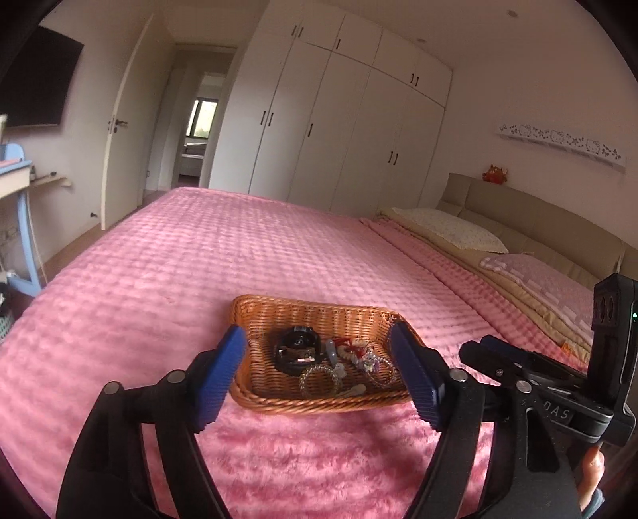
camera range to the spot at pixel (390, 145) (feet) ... 7
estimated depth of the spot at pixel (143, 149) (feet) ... 7
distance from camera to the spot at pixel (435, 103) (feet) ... 7
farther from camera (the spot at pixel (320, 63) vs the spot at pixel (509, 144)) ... spot at pixel (320, 63)
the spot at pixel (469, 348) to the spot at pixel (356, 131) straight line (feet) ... 7
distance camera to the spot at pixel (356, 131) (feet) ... 7
